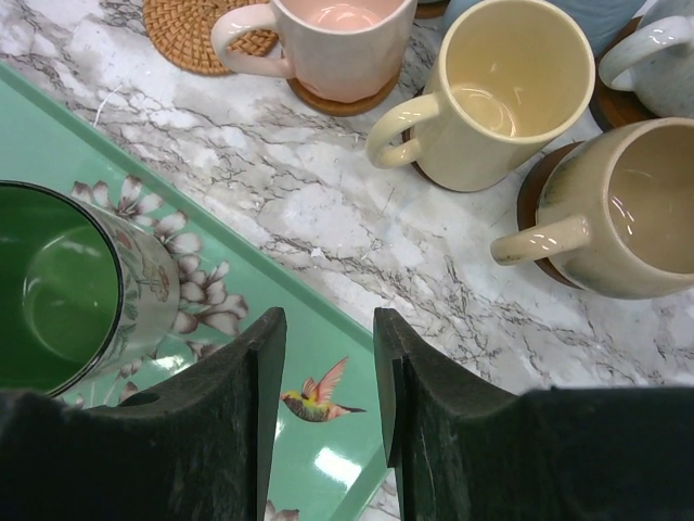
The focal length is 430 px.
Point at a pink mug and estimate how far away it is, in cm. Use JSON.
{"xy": [343, 46], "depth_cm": 23.4}
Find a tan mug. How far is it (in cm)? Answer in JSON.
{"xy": [512, 78], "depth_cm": 26.9}
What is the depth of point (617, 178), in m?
0.28
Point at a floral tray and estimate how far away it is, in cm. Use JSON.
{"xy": [329, 464], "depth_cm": 29.1}
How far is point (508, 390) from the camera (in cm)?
30.2
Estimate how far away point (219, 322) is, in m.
0.30
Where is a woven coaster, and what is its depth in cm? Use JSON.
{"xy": [179, 26], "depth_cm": 31.7}
